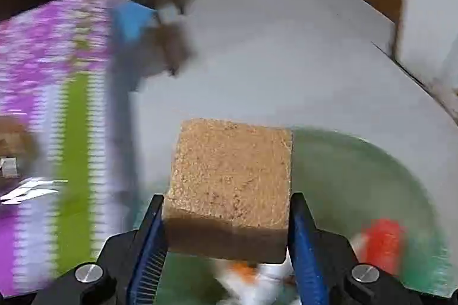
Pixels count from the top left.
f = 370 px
Prompt: What's the rectangular sponge block's width? (Unit: inches)
Response: 1.5

Prompt: Work out how far the rectangular sponge block is from the camera's viewpoint. (Unit: inches)
Response: 4.2

